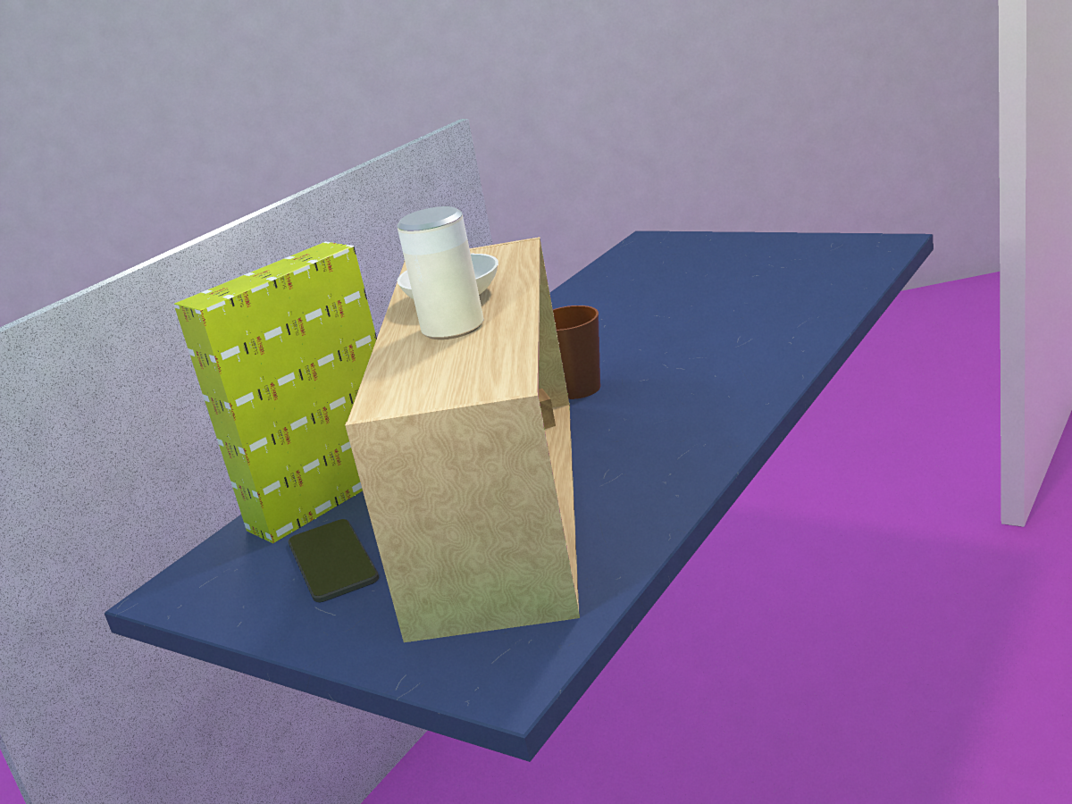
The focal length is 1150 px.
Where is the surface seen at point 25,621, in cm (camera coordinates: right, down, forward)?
(-69.8, 30.0, 157.9)

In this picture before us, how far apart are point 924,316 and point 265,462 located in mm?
3004

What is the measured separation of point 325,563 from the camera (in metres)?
1.264

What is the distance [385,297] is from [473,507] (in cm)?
115.0

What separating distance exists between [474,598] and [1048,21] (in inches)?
76.43

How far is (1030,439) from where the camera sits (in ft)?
8.602

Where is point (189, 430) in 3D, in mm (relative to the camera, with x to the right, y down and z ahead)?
(-536, 44, 1788)

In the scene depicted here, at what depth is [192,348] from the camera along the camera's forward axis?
4.174 ft

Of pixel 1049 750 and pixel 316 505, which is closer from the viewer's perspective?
pixel 316 505

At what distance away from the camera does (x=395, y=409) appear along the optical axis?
3.394 ft

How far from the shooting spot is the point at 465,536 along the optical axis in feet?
3.505

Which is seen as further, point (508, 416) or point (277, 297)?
point (277, 297)

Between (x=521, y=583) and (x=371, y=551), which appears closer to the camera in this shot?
(x=521, y=583)

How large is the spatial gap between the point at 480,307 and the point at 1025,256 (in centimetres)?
162.1

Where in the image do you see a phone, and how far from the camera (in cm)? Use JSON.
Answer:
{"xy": [332, 560], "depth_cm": 126.7}

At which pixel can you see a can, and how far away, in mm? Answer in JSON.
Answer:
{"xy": [440, 272], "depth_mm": 1138}

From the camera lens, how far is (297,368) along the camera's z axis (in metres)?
1.321

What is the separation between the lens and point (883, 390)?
11.155 feet

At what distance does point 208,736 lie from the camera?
73.87 inches
